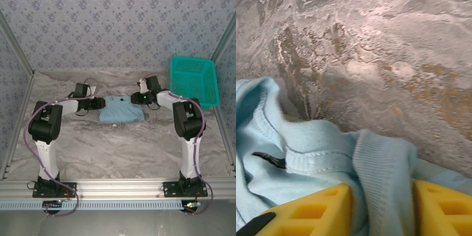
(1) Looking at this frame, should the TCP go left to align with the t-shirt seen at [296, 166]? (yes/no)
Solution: yes
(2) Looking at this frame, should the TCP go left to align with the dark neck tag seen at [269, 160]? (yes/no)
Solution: yes
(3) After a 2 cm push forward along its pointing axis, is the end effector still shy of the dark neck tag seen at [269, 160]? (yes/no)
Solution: yes
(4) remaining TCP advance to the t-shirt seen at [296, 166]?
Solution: 1.2 cm
